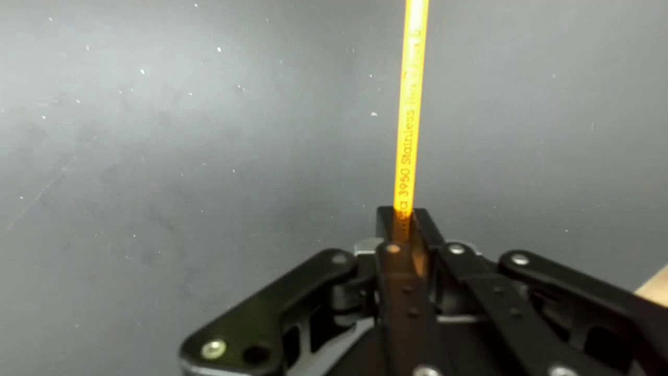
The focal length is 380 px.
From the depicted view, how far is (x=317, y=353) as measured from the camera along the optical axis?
117 millimetres

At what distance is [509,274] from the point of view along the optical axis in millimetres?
117

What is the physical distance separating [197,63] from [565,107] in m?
0.252

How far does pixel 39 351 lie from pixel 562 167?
1.426ft

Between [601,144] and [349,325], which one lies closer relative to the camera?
[349,325]

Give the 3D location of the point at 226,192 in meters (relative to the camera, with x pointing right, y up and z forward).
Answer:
(-0.081, -0.002, 0.281)

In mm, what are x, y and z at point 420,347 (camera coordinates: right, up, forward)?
(17, -31, 76)

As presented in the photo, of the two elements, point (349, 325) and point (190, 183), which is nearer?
point (349, 325)

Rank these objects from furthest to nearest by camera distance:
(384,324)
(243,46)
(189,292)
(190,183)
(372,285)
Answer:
(189,292) → (190,183) → (243,46) → (372,285) → (384,324)

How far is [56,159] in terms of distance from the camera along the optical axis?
28.1 cm

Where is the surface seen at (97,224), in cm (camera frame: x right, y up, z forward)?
(-18.1, -2.6, 29.1)

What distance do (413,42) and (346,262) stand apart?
0.086 m

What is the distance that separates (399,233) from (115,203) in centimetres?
23.4

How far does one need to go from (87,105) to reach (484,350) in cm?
29.6

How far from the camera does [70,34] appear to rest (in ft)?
0.858

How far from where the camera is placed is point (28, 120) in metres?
0.276

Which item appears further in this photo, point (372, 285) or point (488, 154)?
point (488, 154)

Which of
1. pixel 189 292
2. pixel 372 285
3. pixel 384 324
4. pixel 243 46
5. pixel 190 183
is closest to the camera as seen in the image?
pixel 384 324

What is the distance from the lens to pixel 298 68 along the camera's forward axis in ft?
0.854

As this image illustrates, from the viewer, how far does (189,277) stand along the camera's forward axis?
0.978ft

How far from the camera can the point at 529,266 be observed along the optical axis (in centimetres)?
11.6

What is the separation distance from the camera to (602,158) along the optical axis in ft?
0.871

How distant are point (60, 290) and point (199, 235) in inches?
4.93
